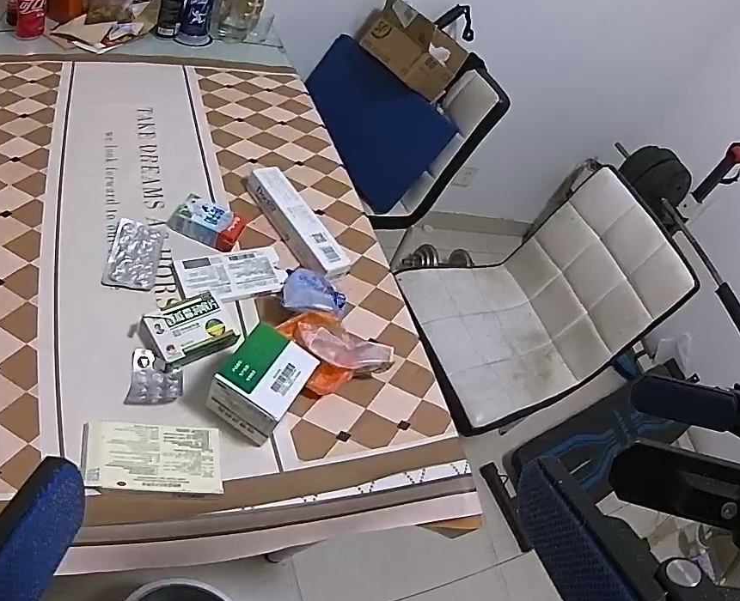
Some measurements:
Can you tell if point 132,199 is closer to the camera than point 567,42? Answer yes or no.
Yes
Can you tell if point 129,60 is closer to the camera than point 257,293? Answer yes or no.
No
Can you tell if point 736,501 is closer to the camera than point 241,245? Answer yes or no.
Yes
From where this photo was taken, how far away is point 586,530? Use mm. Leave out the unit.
89
